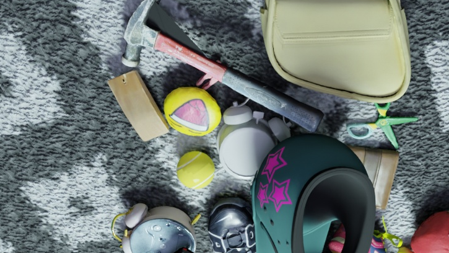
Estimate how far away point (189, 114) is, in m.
0.914
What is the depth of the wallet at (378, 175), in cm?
103.3
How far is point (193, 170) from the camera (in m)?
0.948
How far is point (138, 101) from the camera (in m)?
0.907
